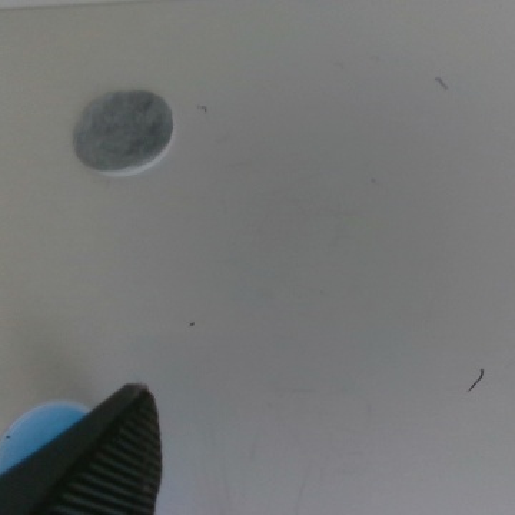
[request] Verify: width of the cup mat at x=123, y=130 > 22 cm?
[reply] no
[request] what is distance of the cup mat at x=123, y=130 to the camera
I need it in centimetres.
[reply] 57.3 cm
